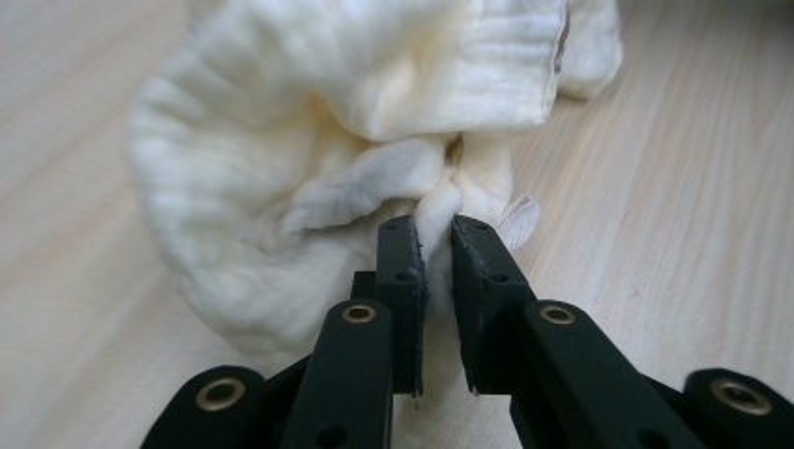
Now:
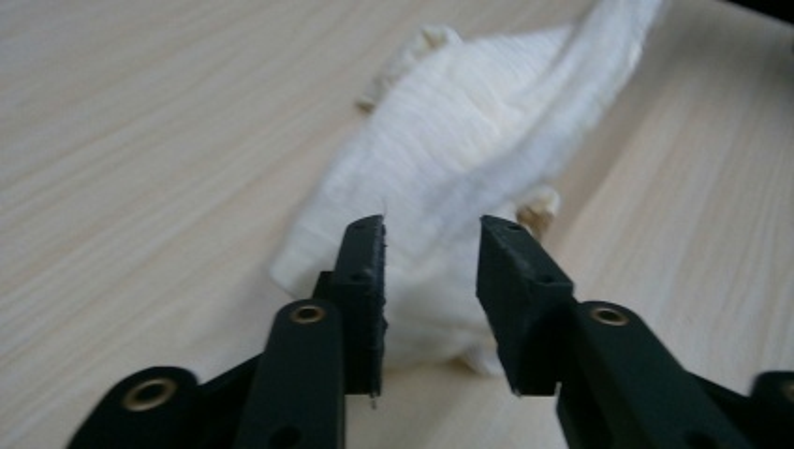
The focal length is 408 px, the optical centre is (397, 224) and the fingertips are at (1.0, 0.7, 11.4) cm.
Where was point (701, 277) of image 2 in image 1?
[649, 232]
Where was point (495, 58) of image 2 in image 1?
out of view
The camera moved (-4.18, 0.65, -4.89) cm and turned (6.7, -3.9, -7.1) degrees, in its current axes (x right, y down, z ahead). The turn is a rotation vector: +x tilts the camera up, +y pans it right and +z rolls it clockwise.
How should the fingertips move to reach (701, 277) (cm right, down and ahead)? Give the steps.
Match in image 1: (649, 232)
Lens distortion: small
Corrected for the turn = (649, 232) rotated by (-6.7, 3.9, 7.1) degrees = (687, 316)
Parallax in y = 316 - 277 = 39 px
Pixels from centre = 316 - 224 = 92 px
Depth = (focal length × move down - pixels from centre × move ahead) / parallax = (408 × 0.65 - 92 × (-4.89)) / 39 = (265.2 - (-449.88)) / 39 = 715.08 / 39 = 18.3 cm
Right of the camera ≈ 13.8 cm
Down from the camera ≈ 2.4 cm
From the fingertips = (right, down, depth) - fingertips = (13.8, 2.4, 18.3) - (1.0, 0.7, 11.4) = (12.8, 1.7, 6.9) cm
Between the fingers? no
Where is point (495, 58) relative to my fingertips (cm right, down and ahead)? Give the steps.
Match in image 1: out of view, so can't triangulate
Depth ≈ 18.5 cm
Right of the camera = (x - centre x) × depth / focal length = (495 - 397) × 18.5 / 408 = 4.4 cm
Down from the camera = (y - centre y) × depth / focal length = (58 - 224) × 18.5 / 408 = -7.5 cm
From the fingertips = (right, down, depth) - fingertips = (4.4, -7.5, 18.5) - (1.0, 0.7, 11.4) = (3.4, -8.2, 7.1) cm
Between the fingers? no
